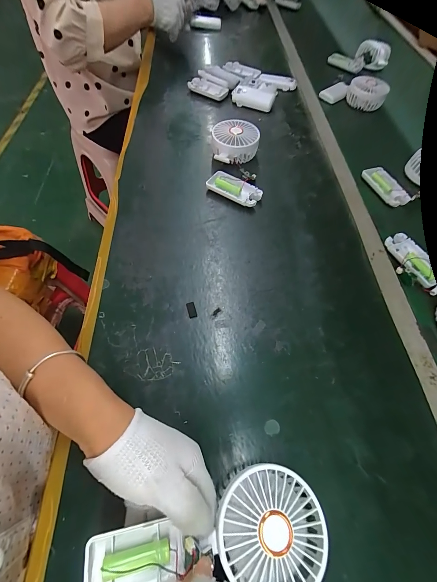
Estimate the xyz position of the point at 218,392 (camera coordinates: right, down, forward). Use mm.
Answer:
(0, 116, 306)

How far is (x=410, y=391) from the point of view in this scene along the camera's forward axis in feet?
1.006

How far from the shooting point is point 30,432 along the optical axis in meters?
0.224

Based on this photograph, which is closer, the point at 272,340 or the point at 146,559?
the point at 146,559

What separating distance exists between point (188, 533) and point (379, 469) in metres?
0.196

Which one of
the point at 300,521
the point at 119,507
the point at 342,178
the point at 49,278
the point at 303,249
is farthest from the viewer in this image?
the point at 49,278

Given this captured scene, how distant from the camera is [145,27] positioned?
70.9cm

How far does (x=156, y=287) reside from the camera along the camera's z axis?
373 millimetres

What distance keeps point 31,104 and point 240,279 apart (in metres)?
1.987

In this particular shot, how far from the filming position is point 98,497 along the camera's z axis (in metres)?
0.258

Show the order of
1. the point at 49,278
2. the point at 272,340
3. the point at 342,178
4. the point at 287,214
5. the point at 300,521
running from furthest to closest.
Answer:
the point at 49,278 > the point at 342,178 > the point at 287,214 > the point at 272,340 > the point at 300,521

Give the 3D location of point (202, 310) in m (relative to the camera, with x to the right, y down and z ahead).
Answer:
(-0.021, 0.026, 0.355)

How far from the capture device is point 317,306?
36.4 cm

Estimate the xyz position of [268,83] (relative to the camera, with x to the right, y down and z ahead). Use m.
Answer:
(0.124, -0.513, 0.658)

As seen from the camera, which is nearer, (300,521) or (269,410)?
(300,521)

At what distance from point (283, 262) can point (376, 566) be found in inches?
13.06

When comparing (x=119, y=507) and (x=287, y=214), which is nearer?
(x=119, y=507)

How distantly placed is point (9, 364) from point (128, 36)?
31.77 inches

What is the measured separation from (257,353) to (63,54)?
2.458 feet

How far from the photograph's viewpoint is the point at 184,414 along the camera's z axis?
292 mm

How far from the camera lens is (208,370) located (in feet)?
1.043

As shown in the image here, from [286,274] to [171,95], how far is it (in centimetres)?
56.7

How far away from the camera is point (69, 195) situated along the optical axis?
4.496ft
